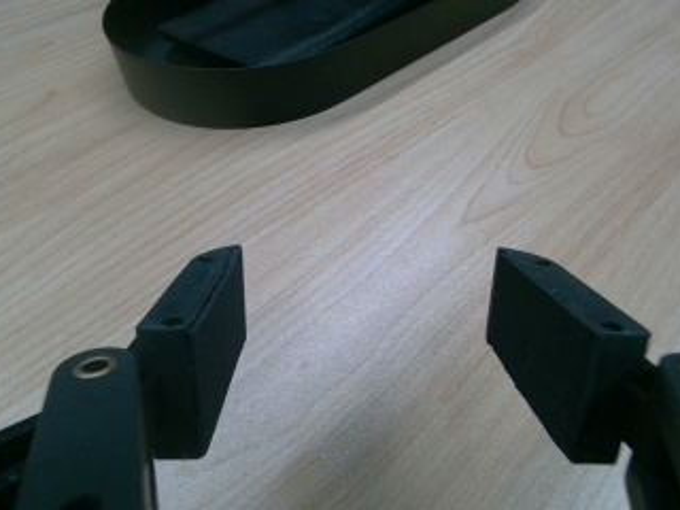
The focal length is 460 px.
the surface at <634, 39> or the black oval tray near <224, 100> nearer to camera

black oval tray near <224, 100>

Along the viewing direction, how far away is the surface at <300, 126>? Answer in mm. Number only.

222

Length of the straight line joining the surface at <676, 290> and the black oval tray near <224, 100>? Answer in mm. Number only.

193

From this vantage point, how far off is the surface at <298, 58>? Answer in mm. Number only.

226

